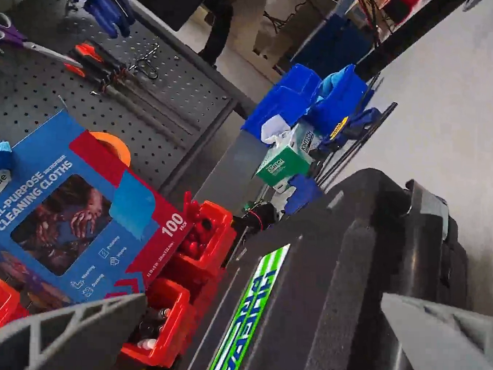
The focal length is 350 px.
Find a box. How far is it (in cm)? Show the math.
Location: (69, 221)
Opposite edges: (9, 168), (145, 288)
Size in pixels = sqrt((145 - 9)^2 + (288 - 168)^2) = 181 px
True size ≈ 21.6 cm
Depth = focal length * true size / size in pixels = 350 * 21.6 / 181 = 41.8 cm
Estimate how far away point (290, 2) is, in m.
1.35
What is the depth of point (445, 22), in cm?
64.4
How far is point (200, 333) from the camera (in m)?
0.31
